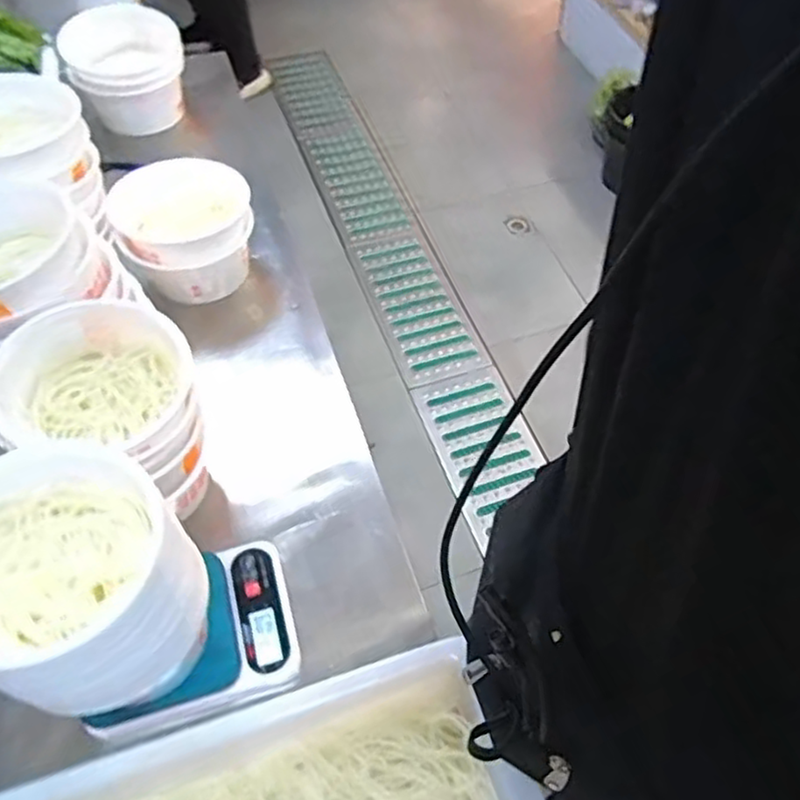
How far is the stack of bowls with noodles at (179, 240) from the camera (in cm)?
92.6
